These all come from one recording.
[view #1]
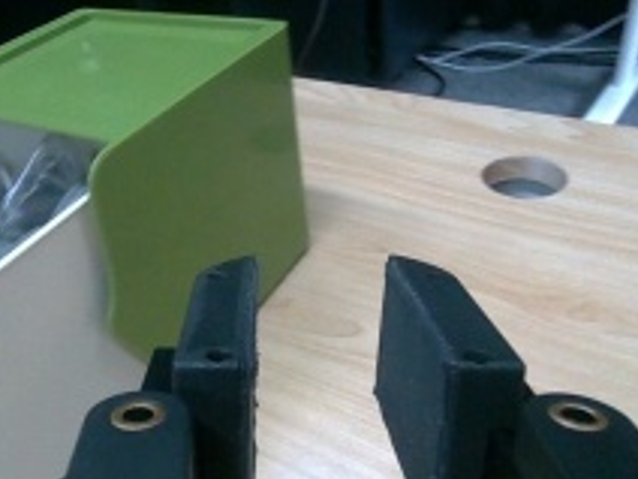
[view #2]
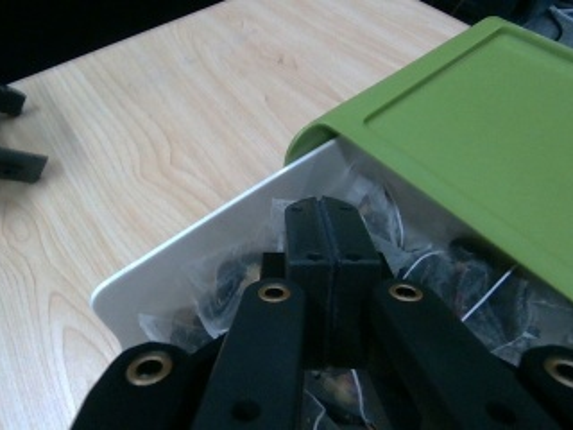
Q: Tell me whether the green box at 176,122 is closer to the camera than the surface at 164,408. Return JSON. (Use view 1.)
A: {"answer": false}
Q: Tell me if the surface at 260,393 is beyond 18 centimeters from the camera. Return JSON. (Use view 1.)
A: {"answer": true}
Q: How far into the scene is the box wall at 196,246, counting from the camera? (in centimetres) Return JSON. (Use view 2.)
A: {"answer_cm": 14.9}
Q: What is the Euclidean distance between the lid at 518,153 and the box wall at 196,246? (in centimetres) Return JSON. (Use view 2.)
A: {"answer_cm": 12.8}
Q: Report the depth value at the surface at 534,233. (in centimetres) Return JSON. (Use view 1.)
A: {"answer_cm": 37.3}
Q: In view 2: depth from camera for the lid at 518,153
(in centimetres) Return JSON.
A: {"answer_cm": 14.8}
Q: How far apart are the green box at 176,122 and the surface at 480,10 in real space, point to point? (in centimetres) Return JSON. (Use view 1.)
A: {"answer_cm": 210.8}
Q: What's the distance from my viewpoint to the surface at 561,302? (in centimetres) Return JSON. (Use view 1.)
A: {"answer_cm": 32.7}
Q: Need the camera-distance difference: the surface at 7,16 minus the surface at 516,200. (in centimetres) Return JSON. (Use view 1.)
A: {"answer_cm": 89.0}
